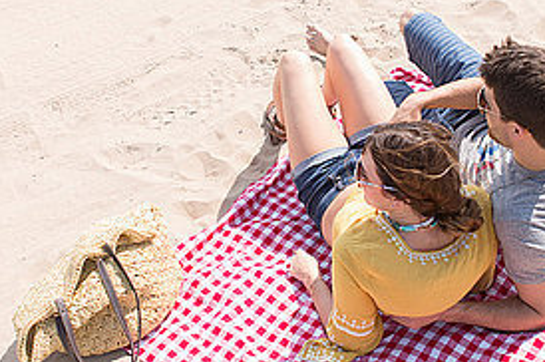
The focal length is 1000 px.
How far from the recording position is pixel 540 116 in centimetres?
335

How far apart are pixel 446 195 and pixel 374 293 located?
0.50 metres

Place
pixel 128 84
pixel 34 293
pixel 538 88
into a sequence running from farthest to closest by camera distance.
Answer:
pixel 128 84 → pixel 34 293 → pixel 538 88

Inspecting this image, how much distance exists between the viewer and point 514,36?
5.69 meters

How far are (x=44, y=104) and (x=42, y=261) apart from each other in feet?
4.15

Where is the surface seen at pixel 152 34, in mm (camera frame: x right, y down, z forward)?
(-747, -907, 6138)

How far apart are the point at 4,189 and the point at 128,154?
65 cm

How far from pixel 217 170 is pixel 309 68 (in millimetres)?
833

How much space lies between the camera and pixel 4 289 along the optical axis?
4.58 metres

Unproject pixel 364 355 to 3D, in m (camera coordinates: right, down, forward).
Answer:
(0.36, 0.68, 3.96)

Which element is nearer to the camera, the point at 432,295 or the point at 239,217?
the point at 432,295

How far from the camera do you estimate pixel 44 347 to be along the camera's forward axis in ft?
13.1

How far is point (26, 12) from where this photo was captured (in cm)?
637

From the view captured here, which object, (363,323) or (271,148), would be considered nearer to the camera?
(363,323)

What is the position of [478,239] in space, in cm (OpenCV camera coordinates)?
(73, 21, 355)

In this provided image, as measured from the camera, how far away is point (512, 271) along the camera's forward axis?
11.9ft

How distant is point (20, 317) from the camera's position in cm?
400

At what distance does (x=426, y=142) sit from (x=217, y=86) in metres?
2.59

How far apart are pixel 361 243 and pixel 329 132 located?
0.92 m

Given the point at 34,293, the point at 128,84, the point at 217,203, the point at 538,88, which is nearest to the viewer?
the point at 538,88

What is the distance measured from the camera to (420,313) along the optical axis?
11.9ft

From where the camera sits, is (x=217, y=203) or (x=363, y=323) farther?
(x=217, y=203)

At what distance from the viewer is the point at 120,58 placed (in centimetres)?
596
